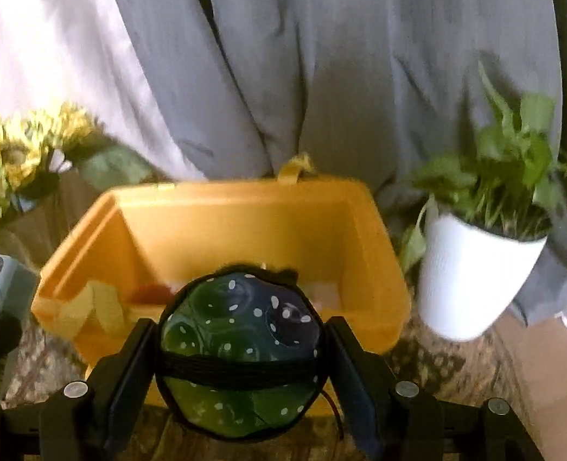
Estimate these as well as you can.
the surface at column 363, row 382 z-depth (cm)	8
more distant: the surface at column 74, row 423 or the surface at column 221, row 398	surface at column 221, row 398
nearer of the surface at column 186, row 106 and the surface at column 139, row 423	surface at column 139, row 423
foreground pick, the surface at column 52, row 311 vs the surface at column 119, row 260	surface at column 52, row 311
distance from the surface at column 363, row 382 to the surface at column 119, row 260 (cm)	34
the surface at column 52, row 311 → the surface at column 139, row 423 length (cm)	15
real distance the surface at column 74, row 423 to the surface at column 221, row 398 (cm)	5
